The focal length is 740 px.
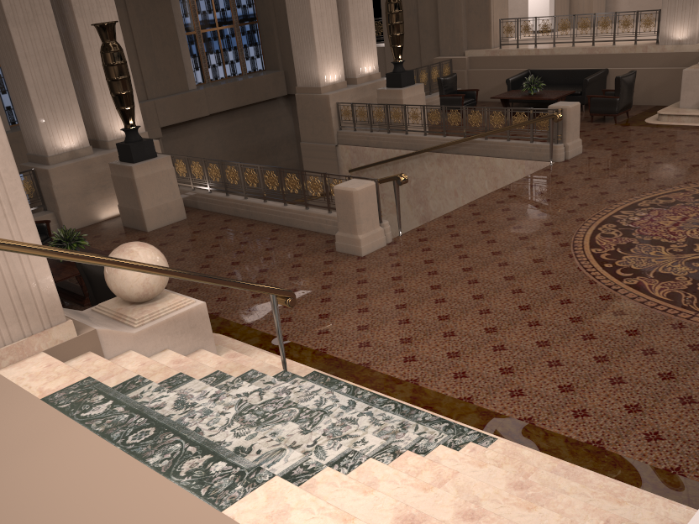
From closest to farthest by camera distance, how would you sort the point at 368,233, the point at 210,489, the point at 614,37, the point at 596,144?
the point at 210,489 → the point at 368,233 → the point at 596,144 → the point at 614,37

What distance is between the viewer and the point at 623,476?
4.56 m

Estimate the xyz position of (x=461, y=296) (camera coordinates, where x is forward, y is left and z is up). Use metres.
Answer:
(7.56, -1.14, -0.35)

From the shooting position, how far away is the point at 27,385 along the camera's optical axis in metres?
4.59

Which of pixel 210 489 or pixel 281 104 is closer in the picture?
pixel 210 489

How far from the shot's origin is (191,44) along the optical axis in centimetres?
2155

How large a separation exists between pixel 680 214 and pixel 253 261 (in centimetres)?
525

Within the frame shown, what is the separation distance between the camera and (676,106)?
1431 centimetres

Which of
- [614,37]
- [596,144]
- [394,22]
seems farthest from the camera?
[614,37]

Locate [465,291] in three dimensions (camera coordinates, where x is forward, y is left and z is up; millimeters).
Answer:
(7652, -1190, -309)

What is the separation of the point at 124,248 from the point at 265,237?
4383 millimetres

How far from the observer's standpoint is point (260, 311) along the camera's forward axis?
25.6 ft

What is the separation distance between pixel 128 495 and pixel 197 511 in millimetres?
398

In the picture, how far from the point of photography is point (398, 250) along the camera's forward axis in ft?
29.7

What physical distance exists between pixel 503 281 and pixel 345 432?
3873mm

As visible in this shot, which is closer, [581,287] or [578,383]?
[578,383]

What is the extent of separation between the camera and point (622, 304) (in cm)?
694

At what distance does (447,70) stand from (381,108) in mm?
4455

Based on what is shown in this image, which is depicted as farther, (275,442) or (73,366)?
(73,366)

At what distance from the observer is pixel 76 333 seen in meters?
5.23

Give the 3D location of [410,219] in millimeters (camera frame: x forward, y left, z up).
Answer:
(14664, -1185, 807)

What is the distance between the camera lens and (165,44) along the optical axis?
2023cm

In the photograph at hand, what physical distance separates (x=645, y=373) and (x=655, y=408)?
0.53 metres
